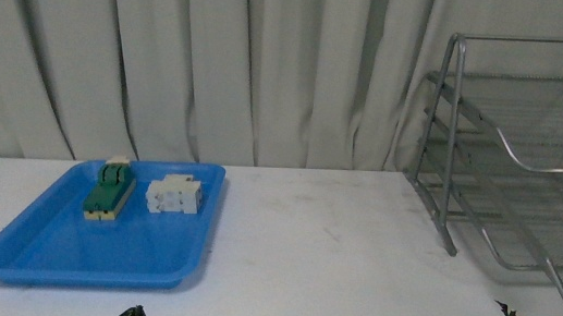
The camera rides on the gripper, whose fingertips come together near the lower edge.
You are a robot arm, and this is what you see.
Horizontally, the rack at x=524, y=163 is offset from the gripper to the right.
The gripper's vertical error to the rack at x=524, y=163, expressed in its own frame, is 10.5 cm down.
